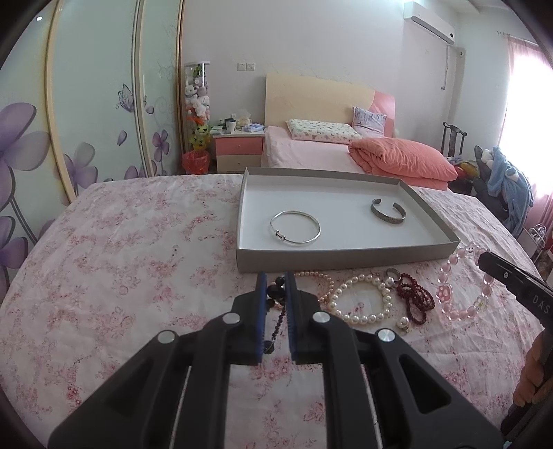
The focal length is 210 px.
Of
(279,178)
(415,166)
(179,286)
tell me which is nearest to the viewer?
(179,286)

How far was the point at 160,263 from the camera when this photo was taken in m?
0.225

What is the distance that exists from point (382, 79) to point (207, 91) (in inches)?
75.46

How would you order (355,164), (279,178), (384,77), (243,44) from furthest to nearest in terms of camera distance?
(384,77) > (243,44) > (355,164) > (279,178)

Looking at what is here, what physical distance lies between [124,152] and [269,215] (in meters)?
1.238

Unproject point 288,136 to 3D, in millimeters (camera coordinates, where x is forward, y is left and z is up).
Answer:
(1765, -110, 790)

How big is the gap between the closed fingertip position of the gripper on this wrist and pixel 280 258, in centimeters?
8.3

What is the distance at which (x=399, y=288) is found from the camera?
0.674 feet

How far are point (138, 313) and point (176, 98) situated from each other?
217.5cm

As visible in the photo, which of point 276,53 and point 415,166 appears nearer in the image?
point 415,166

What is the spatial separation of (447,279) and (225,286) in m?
0.296

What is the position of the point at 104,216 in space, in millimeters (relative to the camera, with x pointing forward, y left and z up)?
(287, 303, 16)

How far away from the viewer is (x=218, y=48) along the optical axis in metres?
1.490

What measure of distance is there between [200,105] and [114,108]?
100.5 centimetres

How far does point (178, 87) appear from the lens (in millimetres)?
1624

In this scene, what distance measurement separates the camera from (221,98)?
182.5 cm

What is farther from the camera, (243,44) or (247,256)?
(243,44)

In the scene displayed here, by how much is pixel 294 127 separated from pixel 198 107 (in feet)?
3.020

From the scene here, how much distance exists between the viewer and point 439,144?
2.282 metres

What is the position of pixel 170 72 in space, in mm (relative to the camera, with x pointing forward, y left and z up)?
(1396, 966, 1406)

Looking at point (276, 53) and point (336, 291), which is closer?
point (336, 291)

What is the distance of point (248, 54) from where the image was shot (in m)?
1.578

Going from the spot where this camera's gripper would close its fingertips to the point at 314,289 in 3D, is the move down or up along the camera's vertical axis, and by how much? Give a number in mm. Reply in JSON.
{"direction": "down", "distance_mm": 33}

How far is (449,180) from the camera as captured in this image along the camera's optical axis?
3.603 feet

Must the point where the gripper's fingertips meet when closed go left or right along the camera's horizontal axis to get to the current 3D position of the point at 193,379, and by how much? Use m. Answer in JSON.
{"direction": "left", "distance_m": 0.023}

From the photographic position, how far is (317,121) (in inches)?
75.64

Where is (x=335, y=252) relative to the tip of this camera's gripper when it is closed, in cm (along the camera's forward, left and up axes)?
(8.2, -6.2, 0.7)
